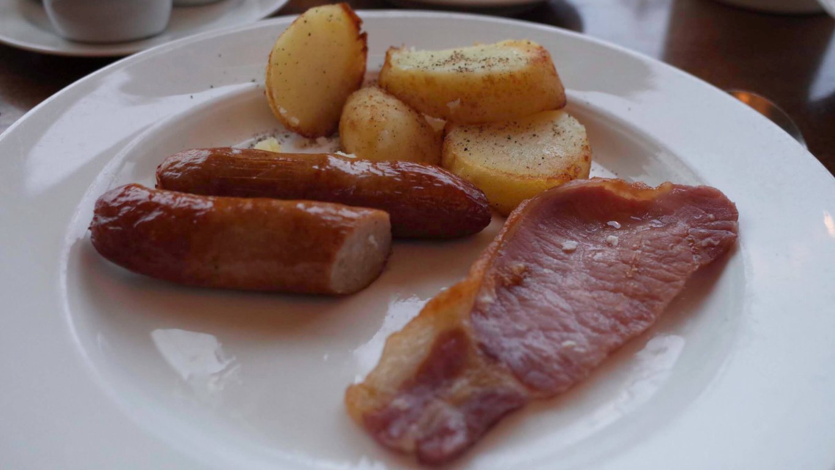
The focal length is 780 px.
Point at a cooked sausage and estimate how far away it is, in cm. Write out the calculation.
Position in the image: (337, 182)
Opposite edges: (164, 162), (488, 207)
Span in the image = √((488 − 164)² + (207 − 162)²) = 327 px
Actual span ≈ 9.9 cm
Distance from the camera = focal length × actual span ÷ span in the image = 780 × 9.9 ÷ 327 = 23.6 cm
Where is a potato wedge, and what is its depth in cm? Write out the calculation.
Position in the image: (475, 82)
Opposite edges: (380, 79), (562, 84)
Span in the image = √((562 − 380)² + (84 − 79)²) = 182 px
Actual span ≈ 6.3 cm
Distance from the camera = focal length × actual span ÷ span in the image = 780 × 6.3 ÷ 182 = 27.0 cm
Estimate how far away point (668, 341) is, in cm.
22.3
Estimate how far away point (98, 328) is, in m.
0.216
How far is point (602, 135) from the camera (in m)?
0.297
